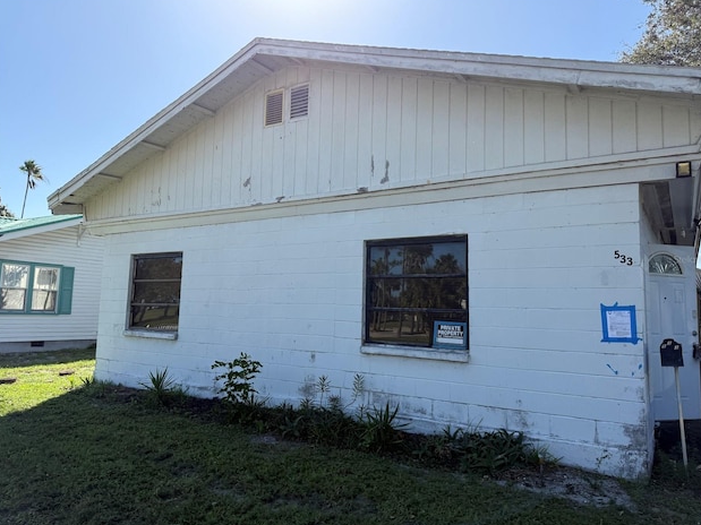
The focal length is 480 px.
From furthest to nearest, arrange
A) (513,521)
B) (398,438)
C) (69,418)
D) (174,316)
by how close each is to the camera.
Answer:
(174,316), (69,418), (398,438), (513,521)

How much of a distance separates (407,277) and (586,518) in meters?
3.29

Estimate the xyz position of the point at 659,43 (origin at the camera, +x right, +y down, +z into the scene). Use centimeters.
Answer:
(954, -677, 1453)

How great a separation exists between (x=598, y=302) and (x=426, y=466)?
2.49 m

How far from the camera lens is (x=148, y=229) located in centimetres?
915

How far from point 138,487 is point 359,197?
4263mm

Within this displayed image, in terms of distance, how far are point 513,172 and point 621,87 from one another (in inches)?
52.5

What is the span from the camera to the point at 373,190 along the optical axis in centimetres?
646

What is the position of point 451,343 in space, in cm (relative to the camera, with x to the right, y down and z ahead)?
(125, 100, 586)

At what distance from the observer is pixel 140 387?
8.72m

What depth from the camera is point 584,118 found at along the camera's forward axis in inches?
203

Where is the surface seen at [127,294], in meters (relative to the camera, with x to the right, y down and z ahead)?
(-4.35, 0.63, 9.32)

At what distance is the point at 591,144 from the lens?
5074mm

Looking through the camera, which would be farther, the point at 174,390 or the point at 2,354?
the point at 2,354

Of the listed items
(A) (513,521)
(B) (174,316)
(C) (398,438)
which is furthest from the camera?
(B) (174,316)

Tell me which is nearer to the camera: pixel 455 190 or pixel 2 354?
pixel 455 190

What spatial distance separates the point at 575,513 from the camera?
3888 millimetres

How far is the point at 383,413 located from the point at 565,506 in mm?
2500

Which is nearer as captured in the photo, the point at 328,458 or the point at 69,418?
the point at 328,458

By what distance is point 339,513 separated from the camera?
391cm

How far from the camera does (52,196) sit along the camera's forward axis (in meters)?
9.33

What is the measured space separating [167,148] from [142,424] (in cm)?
496

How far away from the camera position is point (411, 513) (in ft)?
12.8
